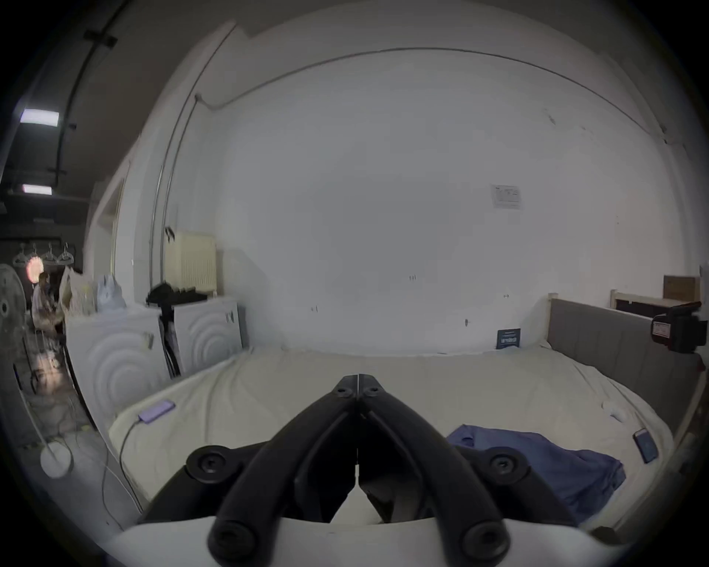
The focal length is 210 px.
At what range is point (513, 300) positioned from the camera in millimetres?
1095

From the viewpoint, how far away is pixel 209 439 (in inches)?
16.42

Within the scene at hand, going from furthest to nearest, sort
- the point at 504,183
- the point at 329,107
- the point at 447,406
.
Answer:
the point at 329,107 → the point at 504,183 → the point at 447,406

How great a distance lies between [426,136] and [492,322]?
1310 mm

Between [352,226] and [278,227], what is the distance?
1.830ft

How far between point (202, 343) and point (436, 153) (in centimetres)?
192.5

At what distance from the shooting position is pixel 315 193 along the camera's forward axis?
53.43 inches

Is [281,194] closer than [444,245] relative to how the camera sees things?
No

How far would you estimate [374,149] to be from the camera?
124.5 centimetres

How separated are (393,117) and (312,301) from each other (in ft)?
4.770

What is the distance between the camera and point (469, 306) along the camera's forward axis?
1168 mm

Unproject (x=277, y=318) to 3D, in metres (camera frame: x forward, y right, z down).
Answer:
(1.473, -0.569, 0.248)

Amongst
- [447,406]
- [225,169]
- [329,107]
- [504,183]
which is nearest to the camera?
[447,406]

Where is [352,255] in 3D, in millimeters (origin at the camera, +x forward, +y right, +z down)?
(1321, -17, -184)

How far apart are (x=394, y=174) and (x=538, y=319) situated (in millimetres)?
1371

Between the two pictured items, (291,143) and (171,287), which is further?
(291,143)

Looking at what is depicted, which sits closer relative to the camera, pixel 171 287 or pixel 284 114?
pixel 171 287

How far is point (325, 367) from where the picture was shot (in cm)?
102.7

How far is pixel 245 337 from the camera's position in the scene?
1566mm

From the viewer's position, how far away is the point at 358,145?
49.86 inches

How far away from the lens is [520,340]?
42.49 inches

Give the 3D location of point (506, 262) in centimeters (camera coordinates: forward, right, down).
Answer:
(109.9, 94.8, -13.9)

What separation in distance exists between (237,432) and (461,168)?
173.3 centimetres
